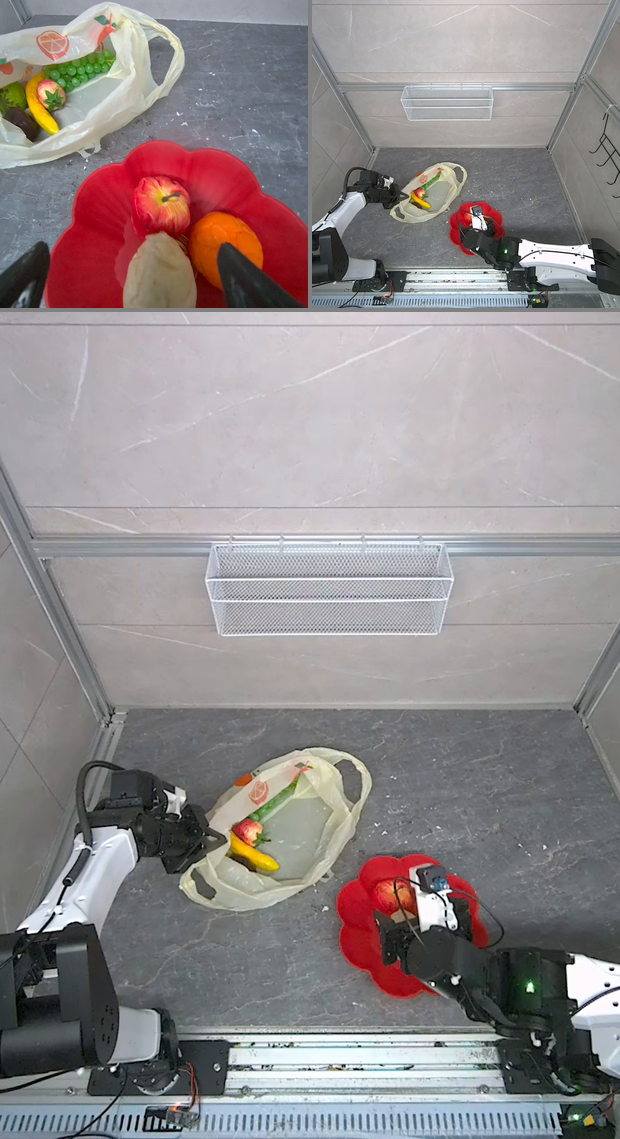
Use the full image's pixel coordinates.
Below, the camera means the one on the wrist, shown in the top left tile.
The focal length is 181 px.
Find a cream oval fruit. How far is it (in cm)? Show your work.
Position in the image: (160, 270)
Opposite edges: (128, 270), (192, 270)
Apparent span = 192 − 128 = 64 px
Actual span ≈ 5.8 cm
Depth = focal length × actual span / apparent span = 181 × 5.8 / 64 = 16.4 cm
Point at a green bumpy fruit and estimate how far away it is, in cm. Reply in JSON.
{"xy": [10, 96], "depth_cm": 34.4}
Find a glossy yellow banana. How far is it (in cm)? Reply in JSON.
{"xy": [39, 108], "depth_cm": 33.7}
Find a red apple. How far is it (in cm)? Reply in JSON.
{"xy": [162, 205], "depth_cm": 18.3}
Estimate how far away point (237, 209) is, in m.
0.216
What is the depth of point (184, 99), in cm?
35.0
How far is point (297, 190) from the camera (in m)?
0.242
